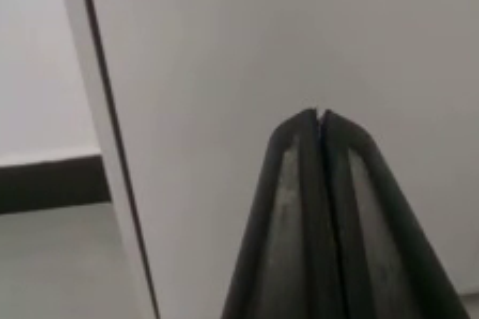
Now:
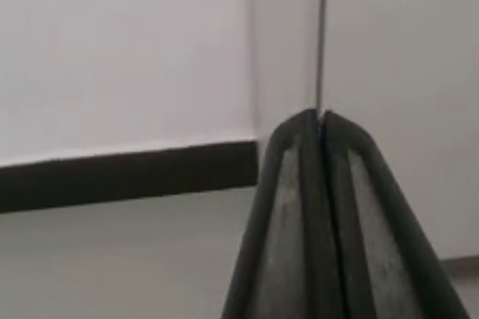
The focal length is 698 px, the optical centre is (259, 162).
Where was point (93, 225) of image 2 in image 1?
out of view
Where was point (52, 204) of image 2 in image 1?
out of view
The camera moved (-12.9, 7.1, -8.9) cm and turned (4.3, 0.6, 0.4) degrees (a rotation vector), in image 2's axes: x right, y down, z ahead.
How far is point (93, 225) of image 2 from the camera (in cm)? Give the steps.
Same point in image 1: out of view, so can't triangulate
Estimated depth ≈ 79.7 cm
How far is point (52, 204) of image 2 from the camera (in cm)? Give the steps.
Same point in image 1: out of view, so can't triangulate
Estimated depth ≈ 80.3 cm
